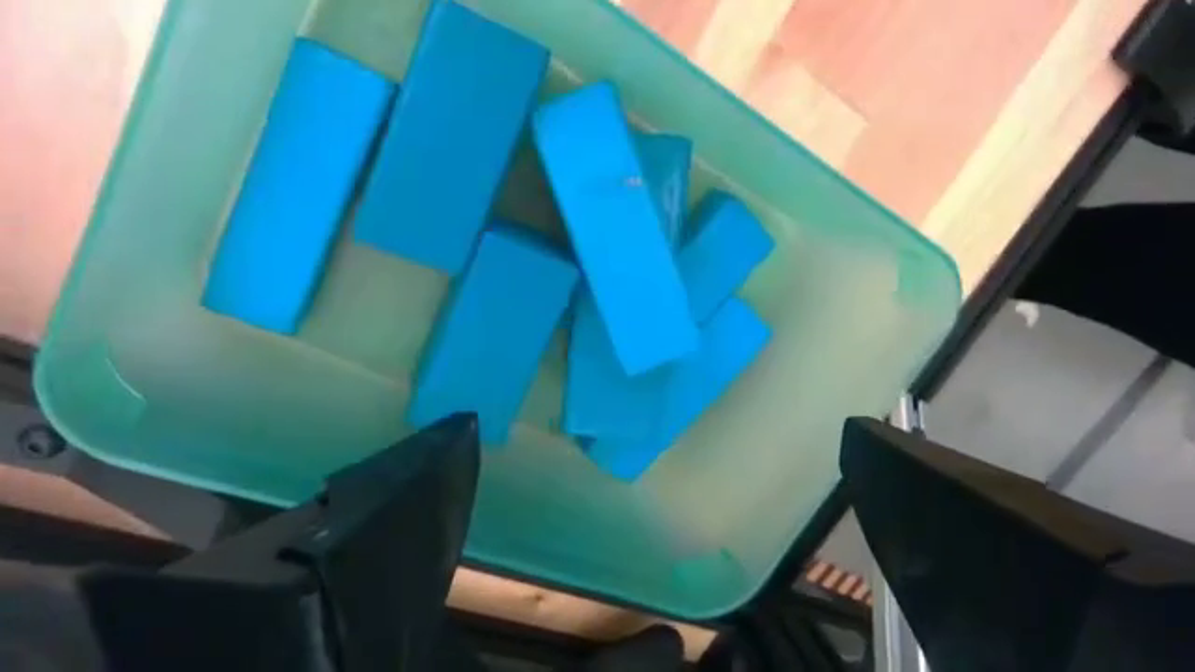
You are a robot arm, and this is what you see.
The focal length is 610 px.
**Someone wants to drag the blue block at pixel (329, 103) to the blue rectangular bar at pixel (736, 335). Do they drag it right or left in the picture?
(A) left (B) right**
B

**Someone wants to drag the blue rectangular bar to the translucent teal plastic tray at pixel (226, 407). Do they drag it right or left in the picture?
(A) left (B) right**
A

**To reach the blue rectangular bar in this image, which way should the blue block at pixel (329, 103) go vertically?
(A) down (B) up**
A

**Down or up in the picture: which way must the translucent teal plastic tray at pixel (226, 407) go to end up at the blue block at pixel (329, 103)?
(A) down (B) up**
B

